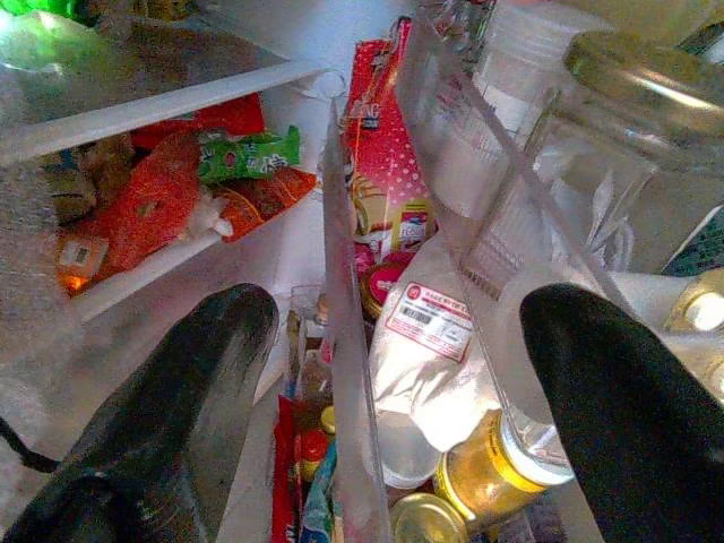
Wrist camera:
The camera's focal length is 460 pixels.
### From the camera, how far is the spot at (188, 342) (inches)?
2.8 in

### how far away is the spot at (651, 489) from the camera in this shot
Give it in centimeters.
6.3 cm

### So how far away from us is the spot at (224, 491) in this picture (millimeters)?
78 mm

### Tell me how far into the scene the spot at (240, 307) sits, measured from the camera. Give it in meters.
0.085 m

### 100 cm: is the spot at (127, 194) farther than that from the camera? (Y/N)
N

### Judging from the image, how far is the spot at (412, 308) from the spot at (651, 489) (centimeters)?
22.8 cm

